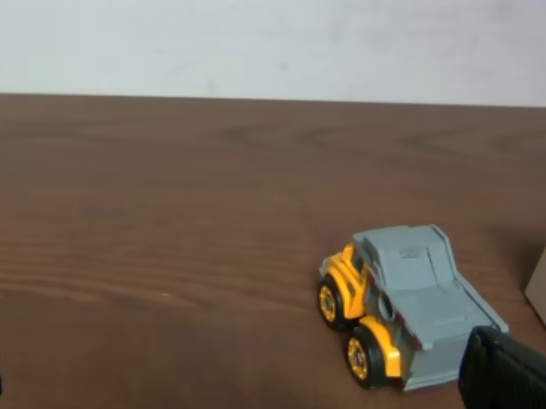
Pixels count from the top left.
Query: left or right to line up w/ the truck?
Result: Right
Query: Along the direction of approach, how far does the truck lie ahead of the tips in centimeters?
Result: About 12.7 cm
